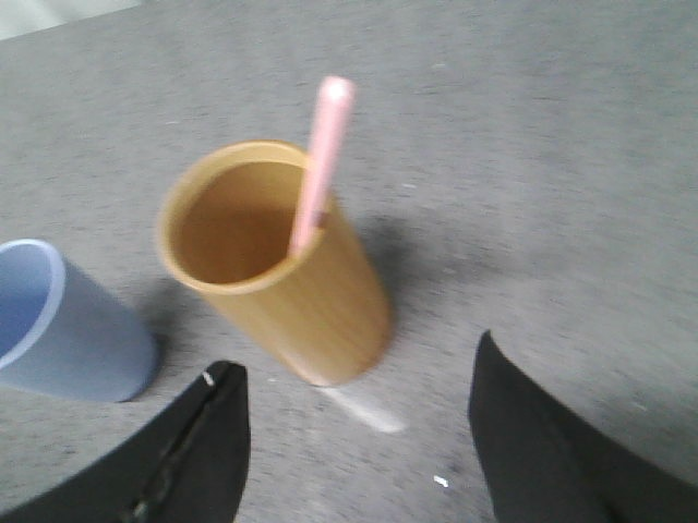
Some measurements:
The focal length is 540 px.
Measured sideways from the fingers, the position of the blue cup is 0.150 metres left.
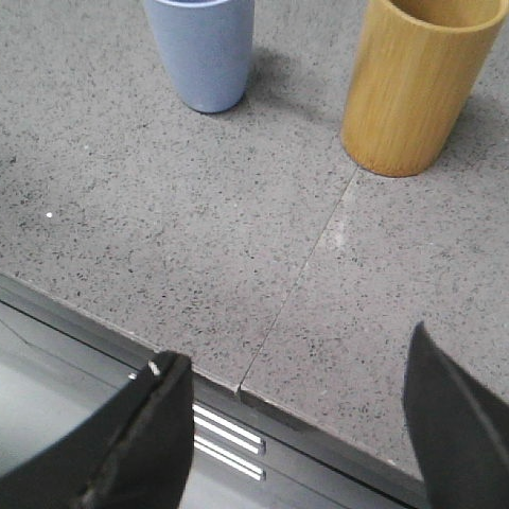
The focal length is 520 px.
Measured sideways from the fingers, the position of the blue cup is 0.059 metres left.
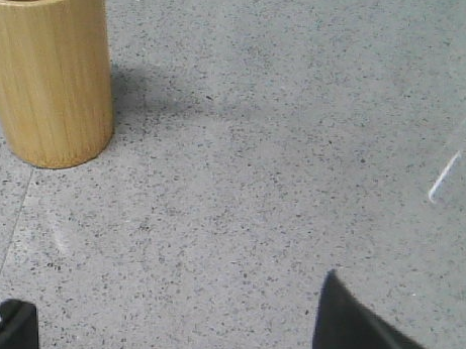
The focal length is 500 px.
Measured sideways from the fingers, the position of the bamboo cylinder at pixel column 38, row 34 is 0.071 metres left.
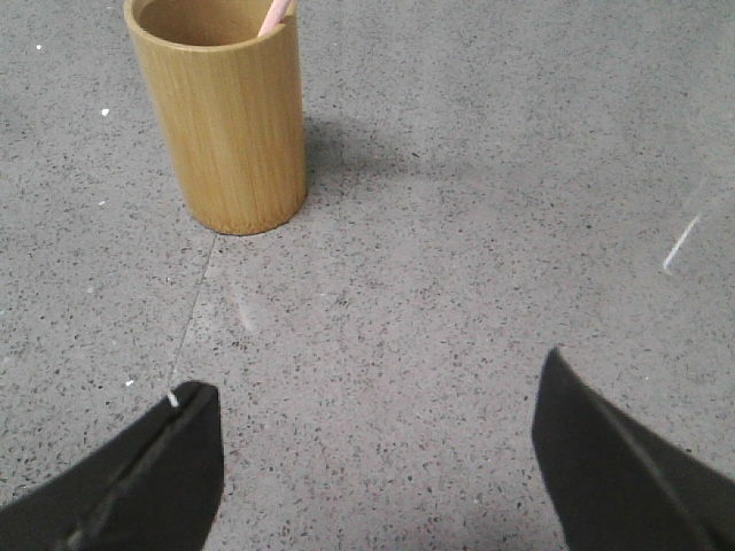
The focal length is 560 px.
Measured sideways from the fingers, the position of the bamboo cylinder is 0.071 metres left.
